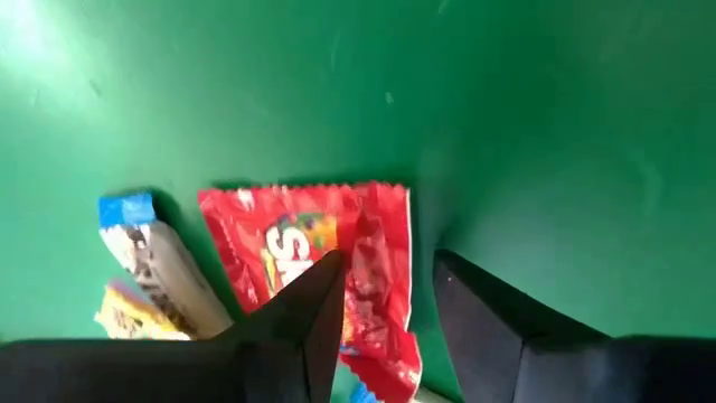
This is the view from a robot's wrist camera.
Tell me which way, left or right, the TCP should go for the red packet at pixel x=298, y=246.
Left.
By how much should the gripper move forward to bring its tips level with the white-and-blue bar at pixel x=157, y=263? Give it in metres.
Approximately 0.023 metres.
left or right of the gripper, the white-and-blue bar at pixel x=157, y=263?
Left.
